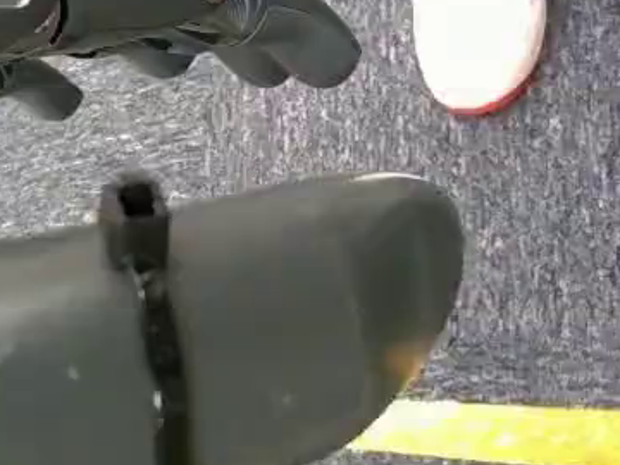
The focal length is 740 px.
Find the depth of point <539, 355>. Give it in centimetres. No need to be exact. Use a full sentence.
The camera sees point <539, 355> at a depth of 58 centimetres.
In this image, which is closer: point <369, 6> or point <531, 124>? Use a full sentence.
From the camera's viewpoint, the closer of point <369, 6> and point <531, 124> is point <531, 124>.
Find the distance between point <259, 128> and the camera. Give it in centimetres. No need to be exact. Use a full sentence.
The distance from the camera to point <259, 128> comes out to 75 centimetres.
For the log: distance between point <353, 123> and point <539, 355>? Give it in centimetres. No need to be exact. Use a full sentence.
The distance from point <353, 123> to point <539, 355> is 26 centimetres.
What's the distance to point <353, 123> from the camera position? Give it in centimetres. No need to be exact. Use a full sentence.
Point <353, 123> is at a depth of 69 centimetres.
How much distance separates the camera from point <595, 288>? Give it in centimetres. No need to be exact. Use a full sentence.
Seen from the camera, point <595, 288> lies at a depth of 57 centimetres.
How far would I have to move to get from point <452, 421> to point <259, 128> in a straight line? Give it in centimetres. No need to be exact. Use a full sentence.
Measured point to point, point <452, 421> and point <259, 128> are 34 centimetres apart.
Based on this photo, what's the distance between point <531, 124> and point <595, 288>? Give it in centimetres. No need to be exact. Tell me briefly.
Straight-line distance, point <531, 124> to point <595, 288>: 13 centimetres.
